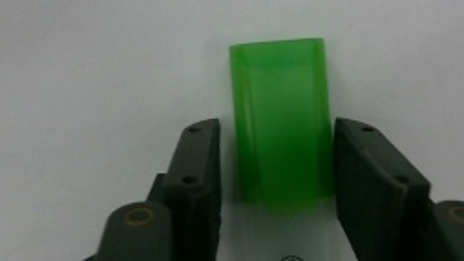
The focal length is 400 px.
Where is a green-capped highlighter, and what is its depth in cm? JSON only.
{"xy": [278, 68], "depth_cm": 9.2}
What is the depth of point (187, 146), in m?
0.083
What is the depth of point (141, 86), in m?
0.111
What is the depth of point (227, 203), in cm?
9.8
